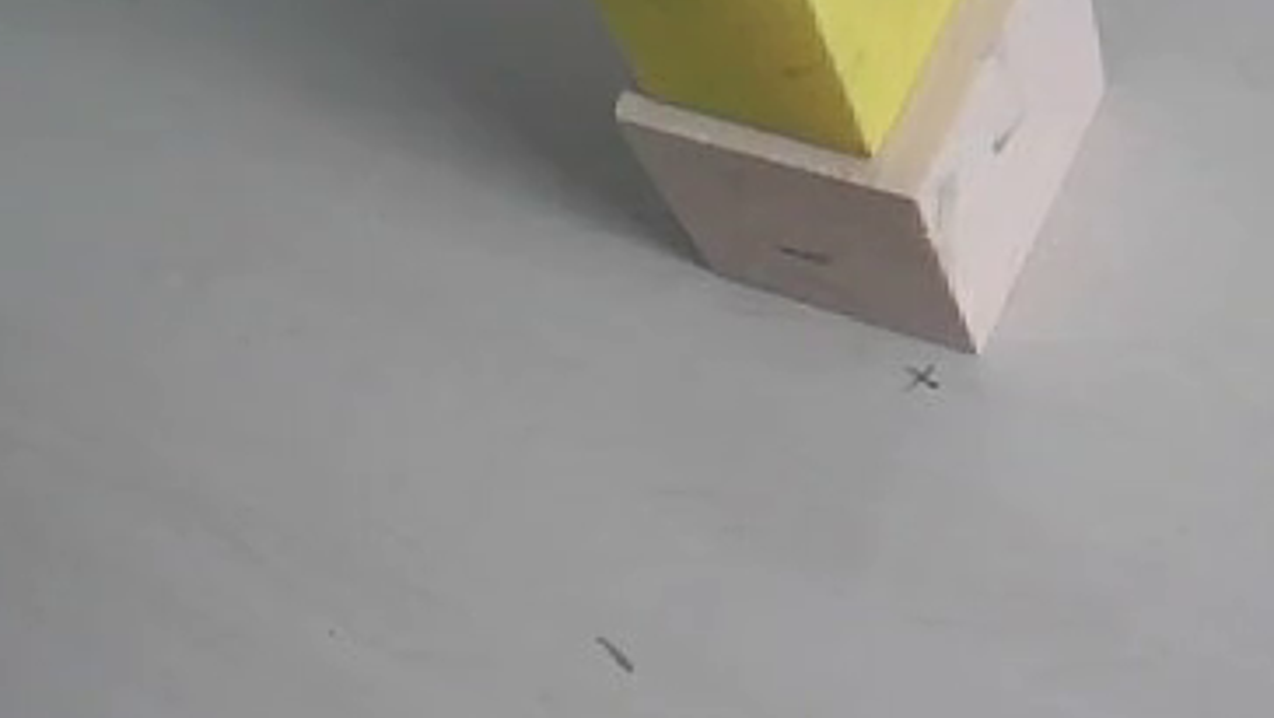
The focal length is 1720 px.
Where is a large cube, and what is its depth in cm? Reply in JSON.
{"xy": [932, 162], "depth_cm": 37.1}
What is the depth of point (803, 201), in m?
0.398
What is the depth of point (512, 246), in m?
0.504
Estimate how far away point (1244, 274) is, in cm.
42.1
